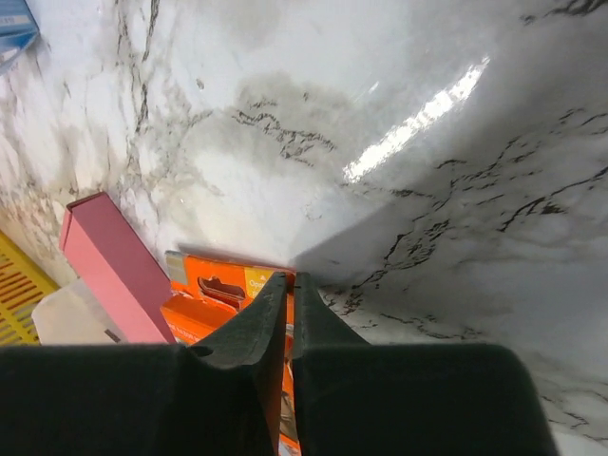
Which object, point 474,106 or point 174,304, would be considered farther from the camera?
point 174,304

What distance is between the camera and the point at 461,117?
0.279 ft

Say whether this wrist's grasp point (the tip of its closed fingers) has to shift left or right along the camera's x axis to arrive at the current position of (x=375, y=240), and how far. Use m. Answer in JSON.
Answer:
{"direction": "right", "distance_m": 0.028}

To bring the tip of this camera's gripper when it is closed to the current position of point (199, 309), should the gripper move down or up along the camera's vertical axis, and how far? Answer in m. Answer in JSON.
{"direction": "down", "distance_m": 0.021}

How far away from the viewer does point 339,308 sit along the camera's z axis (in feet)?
0.484

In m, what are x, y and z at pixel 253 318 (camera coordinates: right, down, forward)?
(-0.014, 0.022, 0.094)

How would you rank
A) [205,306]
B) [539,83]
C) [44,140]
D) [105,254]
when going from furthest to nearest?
[44,140]
[105,254]
[205,306]
[539,83]

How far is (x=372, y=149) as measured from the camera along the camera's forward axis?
10.4 cm

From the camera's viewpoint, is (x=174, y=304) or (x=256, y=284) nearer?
(x=256, y=284)

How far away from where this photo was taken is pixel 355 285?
0.135 m

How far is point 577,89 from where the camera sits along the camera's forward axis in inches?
2.74

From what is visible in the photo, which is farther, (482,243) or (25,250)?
(25,250)

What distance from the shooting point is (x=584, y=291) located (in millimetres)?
86

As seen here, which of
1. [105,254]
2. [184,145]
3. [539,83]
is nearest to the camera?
[539,83]

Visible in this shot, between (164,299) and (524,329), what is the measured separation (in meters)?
0.204

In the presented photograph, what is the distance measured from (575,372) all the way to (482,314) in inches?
1.04

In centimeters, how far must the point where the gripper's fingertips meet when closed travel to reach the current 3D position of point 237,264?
3.4

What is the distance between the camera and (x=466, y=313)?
0.363 ft

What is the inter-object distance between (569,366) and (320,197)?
8.5 centimetres

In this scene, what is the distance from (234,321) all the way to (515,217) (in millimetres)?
73

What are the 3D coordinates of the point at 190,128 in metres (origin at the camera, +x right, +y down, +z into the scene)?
(-0.047, -0.041, 0.151)

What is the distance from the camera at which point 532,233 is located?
8.8 centimetres

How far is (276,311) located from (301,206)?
4.4cm

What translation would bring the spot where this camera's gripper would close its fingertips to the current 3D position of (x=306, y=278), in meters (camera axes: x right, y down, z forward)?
(0.006, -0.002, -0.016)

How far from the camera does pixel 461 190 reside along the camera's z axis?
0.093m

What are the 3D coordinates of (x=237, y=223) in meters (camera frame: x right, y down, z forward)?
(-0.030, -0.003, 0.163)

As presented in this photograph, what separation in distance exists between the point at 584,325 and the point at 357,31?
0.298 ft
